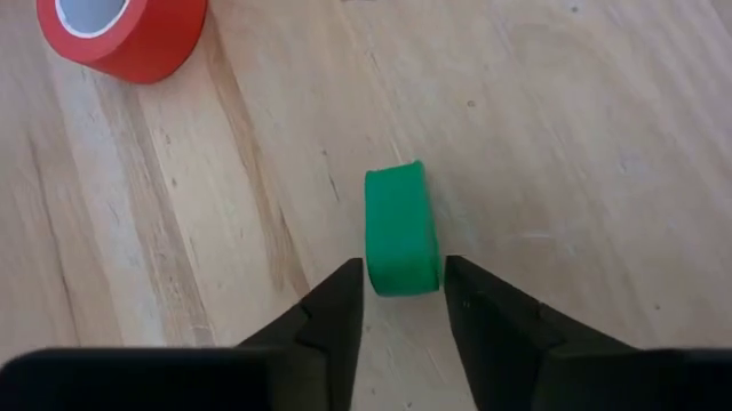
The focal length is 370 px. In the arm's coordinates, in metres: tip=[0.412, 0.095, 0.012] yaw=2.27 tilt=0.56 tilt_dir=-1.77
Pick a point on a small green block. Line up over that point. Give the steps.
Small green block: pixel (402, 232)
Going straight down, the gripper lands at: (403, 271)
Gap right in the image ≈ 0.003 m
Gap up in the image ≈ 0.011 m
Image right, in the arm's axes = (cos(yaw), sin(yaw)) = (cos(2.27), sin(2.27)) = (-0.644, 0.765)
Image up, in the arm's axes = (-sin(yaw), cos(yaw)) = (-0.765, -0.644)
Move = gap right × image right + gap up × image up = 0.003 × (-0.644, 0.765) + 0.011 × (-0.765, -0.644) = (-0.010, -0.005) m
New position = tip + move = (0.412, 0.095) + (-0.010, -0.005) = (0.402, 0.090) m
Length of the move = √((-0.010)² + (-0.005)²) = 0.011 m
Lined up before the move (within 0.02 m)? 0.011 < 0.02, so yes
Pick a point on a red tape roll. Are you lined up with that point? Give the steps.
Red tape roll: pixel (120, 33)
Going straight down, the gripper lands at: (403, 271)
Gap right in the image ≈ -0.098 m
Gap up in the image ≈ 0.082 m
Image right, in the arm's axes = (cos(yaw), sin(yaw)) = (cos(2.27), sin(2.27)) = (-0.644, 0.765)
Image up, in the arm's axes = (-sin(yaw), cos(yaw)) = (-0.765, -0.644)
Move = gap right × image right + gap up × image up = -0.098 × (-0.644, 0.765) + 0.082 × (-0.765, -0.644) = (0.000, -0.128) m
New position = tip + move = (0.412, 0.095) + (0.000, -0.128) = (0.412, -0.033) m
Length of the move = √(0.000² + (-0.128)²) = 0.128 m
Lined up (within 0.02 m)? 0.128 ≥ 0.02, so no
